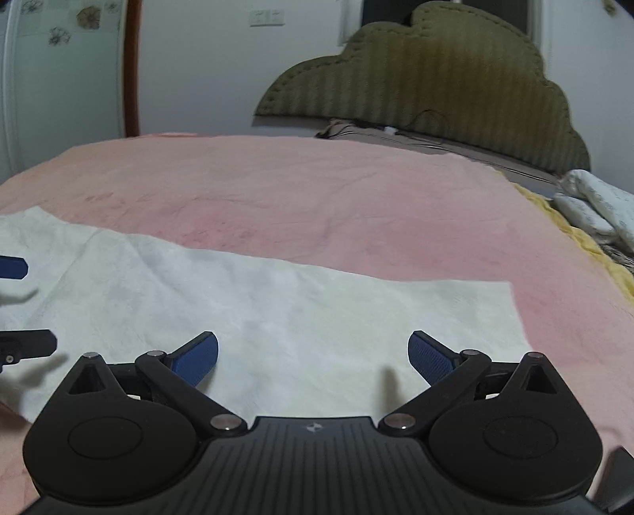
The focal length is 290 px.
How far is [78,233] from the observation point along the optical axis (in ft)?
0.786

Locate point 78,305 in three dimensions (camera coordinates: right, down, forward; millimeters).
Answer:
(-180, 28, 170)

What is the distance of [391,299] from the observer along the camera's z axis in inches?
8.30

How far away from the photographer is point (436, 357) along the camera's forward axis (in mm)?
106

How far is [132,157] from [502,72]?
156.4 centimetres

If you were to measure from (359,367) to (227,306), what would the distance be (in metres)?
0.095

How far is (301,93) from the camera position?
1.206 metres

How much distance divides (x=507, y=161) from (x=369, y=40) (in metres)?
0.902

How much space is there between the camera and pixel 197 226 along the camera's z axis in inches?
11.31

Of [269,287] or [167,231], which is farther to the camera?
[167,231]

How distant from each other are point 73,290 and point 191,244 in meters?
0.120

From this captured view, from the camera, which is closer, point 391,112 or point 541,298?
point 541,298

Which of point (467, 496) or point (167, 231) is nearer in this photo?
point (467, 496)

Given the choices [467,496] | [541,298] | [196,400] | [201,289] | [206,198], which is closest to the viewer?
[467,496]

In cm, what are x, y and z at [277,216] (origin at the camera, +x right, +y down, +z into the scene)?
(-4.0, -5.4, 30.9)

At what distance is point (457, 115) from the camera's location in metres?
1.162

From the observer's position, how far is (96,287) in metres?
0.188

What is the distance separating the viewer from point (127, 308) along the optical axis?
0.578ft

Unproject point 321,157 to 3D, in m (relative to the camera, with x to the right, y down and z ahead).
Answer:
(0.010, -0.214, 0.545)

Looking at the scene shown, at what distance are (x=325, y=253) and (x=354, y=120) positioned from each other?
1214 millimetres

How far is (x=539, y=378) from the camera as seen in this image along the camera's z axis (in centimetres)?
7.0

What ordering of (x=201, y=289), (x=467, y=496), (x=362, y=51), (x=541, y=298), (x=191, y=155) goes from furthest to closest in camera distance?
(x=362, y=51)
(x=191, y=155)
(x=541, y=298)
(x=201, y=289)
(x=467, y=496)

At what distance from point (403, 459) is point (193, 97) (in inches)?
65.55
